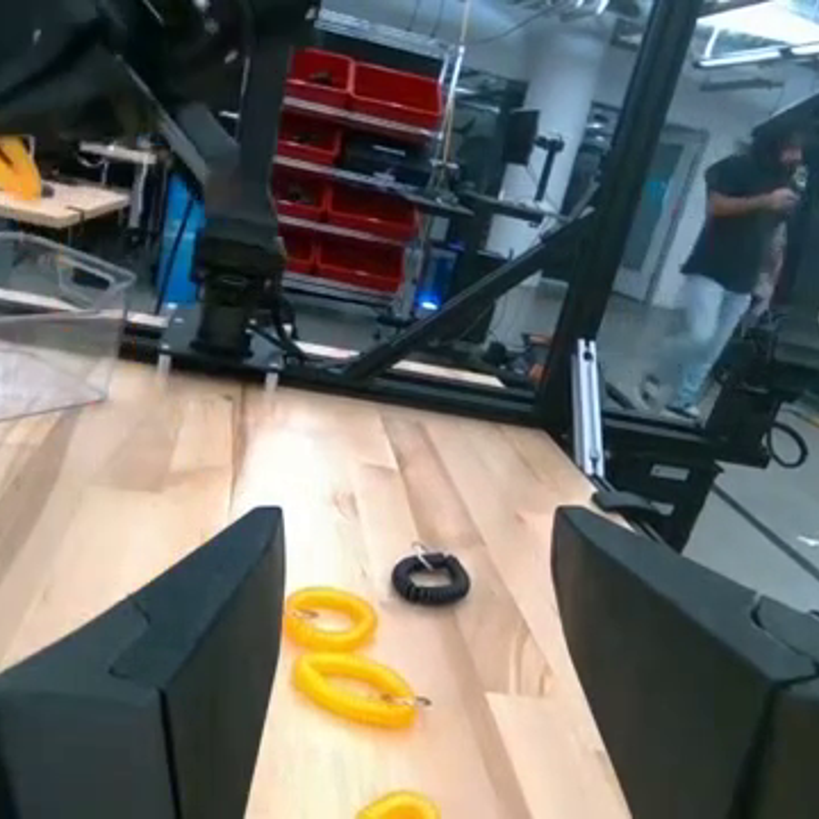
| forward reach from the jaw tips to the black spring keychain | 32.3 cm |
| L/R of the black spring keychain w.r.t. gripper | right |
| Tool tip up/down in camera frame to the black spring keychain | down |
